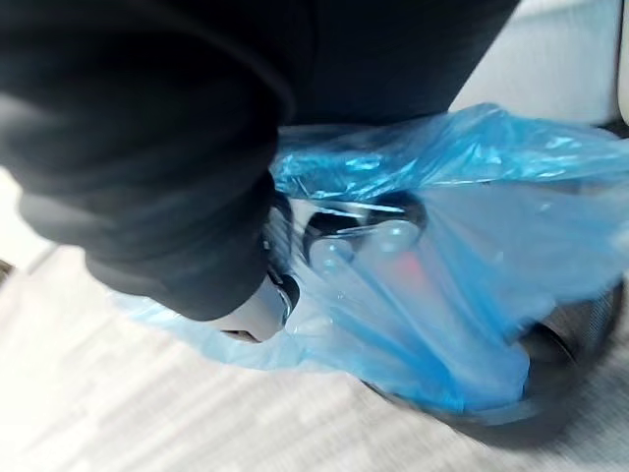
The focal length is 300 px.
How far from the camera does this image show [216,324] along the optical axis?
0.316ft

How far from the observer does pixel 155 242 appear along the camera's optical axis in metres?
0.061

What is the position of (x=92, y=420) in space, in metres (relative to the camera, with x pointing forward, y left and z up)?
(0.894, 0.652, -0.524)

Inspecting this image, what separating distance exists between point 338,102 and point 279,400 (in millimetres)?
575

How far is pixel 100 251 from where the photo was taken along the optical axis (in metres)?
0.061

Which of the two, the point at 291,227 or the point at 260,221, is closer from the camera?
the point at 260,221

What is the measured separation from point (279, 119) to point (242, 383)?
2.143 ft

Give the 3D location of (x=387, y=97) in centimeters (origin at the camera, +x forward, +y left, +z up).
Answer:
(6.9, -1.9, 3.5)

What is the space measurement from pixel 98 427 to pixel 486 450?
1.003 m

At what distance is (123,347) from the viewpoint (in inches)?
40.76

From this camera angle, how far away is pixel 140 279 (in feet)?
0.224

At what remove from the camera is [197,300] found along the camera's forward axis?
82 millimetres

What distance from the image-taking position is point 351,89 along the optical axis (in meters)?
0.060

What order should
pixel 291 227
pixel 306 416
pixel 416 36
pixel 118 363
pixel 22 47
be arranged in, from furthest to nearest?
pixel 118 363, pixel 306 416, pixel 291 227, pixel 416 36, pixel 22 47

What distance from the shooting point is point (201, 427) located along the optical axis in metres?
0.627

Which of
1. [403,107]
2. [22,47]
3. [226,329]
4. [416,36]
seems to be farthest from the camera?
[226,329]

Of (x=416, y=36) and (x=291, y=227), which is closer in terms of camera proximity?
(x=416, y=36)

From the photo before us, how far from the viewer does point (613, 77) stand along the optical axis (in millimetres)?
286

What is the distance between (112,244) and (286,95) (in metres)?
0.045

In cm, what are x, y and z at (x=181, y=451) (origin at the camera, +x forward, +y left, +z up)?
(62.5, 26.5, -43.1)

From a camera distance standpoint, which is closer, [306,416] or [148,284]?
[148,284]

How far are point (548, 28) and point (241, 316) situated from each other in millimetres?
392
